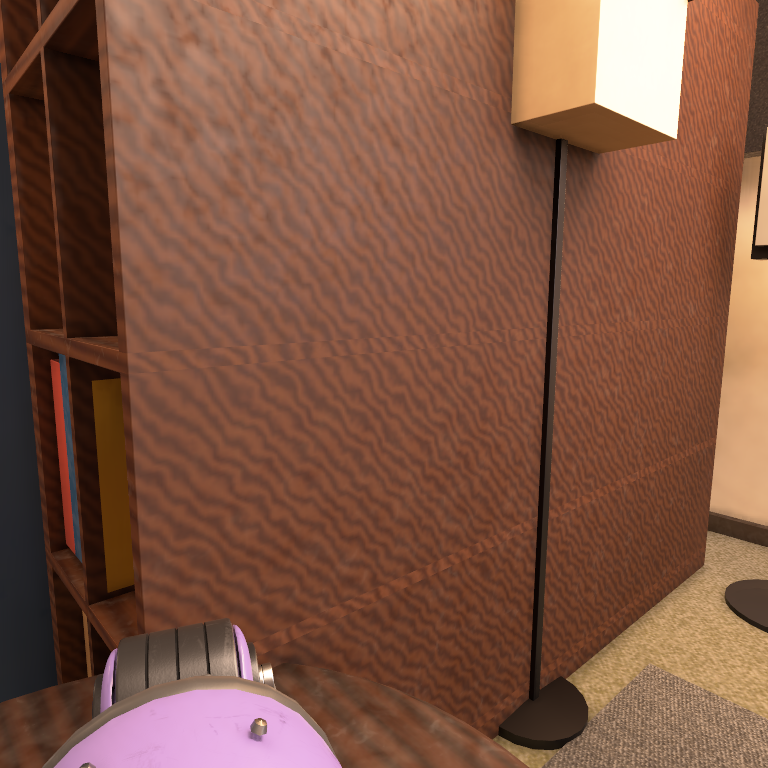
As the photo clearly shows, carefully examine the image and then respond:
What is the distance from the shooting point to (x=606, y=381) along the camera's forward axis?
155.5 cm

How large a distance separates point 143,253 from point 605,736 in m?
1.470

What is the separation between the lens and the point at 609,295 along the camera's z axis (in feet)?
4.953

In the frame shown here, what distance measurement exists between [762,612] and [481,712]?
1.172 metres

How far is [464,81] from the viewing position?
3.451 feet

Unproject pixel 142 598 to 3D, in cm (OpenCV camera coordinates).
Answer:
(-32.1, 28.5, 76.2)

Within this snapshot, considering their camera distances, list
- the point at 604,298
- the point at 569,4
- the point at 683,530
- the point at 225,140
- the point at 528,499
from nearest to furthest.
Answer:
the point at 225,140
the point at 569,4
the point at 528,499
the point at 604,298
the point at 683,530

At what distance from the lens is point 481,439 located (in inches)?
47.80

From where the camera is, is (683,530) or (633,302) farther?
(683,530)

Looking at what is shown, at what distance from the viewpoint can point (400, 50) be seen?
0.943 m

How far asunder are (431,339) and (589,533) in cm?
86.6

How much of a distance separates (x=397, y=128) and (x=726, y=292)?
1.667 metres

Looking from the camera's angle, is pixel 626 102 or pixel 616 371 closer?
pixel 626 102

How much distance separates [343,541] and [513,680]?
740 millimetres

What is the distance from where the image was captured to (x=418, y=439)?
42.66 inches

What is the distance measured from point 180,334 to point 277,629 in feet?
1.622

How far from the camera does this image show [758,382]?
2448 mm

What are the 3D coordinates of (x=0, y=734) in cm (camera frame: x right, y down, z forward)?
(-52.0, 47.5, 77.8)

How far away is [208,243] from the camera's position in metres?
0.764

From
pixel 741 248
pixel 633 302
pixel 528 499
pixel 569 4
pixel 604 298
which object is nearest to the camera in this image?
pixel 569 4

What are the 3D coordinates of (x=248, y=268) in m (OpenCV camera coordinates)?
(-0.191, -0.162, 0.807)

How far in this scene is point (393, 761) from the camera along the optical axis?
0.736 metres

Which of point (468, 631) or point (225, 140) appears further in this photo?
point (468, 631)
